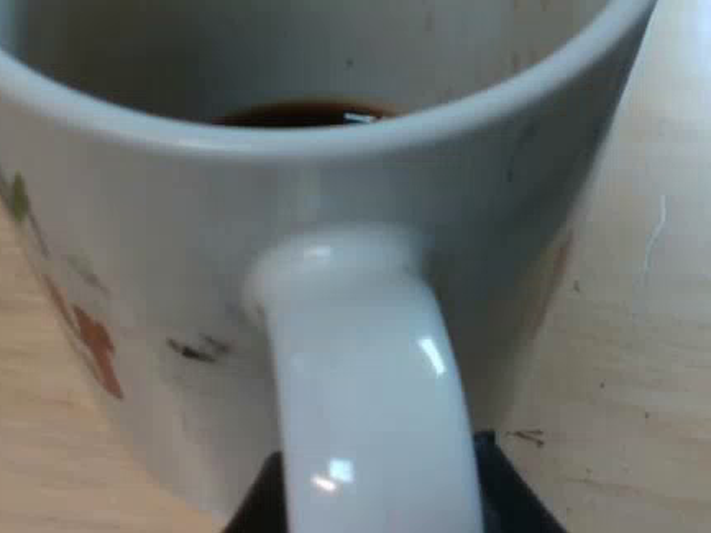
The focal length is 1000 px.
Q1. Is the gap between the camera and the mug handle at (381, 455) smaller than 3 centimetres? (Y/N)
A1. N

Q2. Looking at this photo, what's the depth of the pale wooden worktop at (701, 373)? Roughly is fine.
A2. I'd estimate 30 centimetres.

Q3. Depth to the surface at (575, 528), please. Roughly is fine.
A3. I'd estimate 27 centimetres.

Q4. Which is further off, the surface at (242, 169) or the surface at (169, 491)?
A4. The surface at (169, 491), it's more distant.

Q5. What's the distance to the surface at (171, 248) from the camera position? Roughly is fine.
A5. Looks like 10 centimetres.

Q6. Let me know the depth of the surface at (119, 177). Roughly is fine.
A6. 10 centimetres.

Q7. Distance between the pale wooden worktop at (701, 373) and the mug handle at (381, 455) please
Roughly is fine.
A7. ~24 centimetres

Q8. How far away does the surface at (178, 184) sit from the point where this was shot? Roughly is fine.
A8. Somewhere near 9 centimetres.

